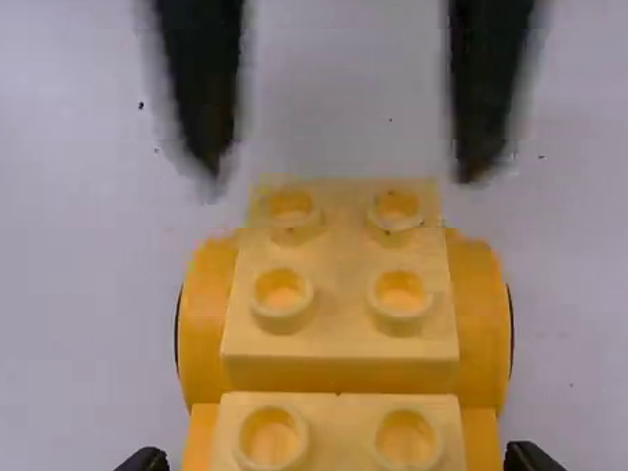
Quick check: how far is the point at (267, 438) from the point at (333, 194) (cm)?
3.9 cm
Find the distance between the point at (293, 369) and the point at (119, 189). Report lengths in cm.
10.5 cm
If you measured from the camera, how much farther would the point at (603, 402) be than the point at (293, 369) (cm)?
3.6 cm
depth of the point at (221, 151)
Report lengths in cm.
7.3 cm
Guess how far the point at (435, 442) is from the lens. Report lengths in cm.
6.3 cm
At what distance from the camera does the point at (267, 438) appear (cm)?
6.7 cm
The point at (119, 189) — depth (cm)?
15.7 cm
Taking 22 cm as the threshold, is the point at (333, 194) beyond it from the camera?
no
